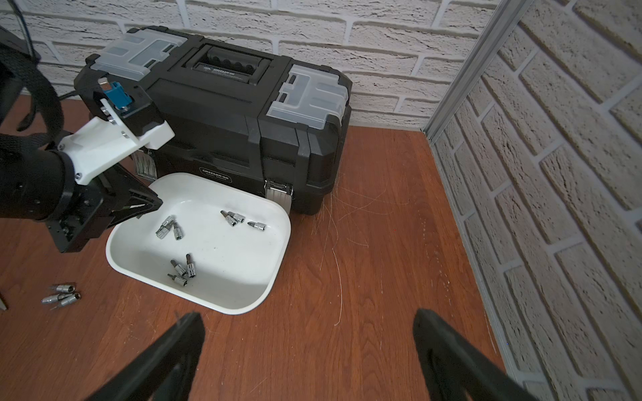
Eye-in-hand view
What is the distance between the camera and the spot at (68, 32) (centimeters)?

46.9cm

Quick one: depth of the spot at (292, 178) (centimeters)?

33.9cm

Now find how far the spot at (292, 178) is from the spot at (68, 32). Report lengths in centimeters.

57.8cm

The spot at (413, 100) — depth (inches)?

22.0in

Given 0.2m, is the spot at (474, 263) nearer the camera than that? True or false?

false

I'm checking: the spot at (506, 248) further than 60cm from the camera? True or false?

false

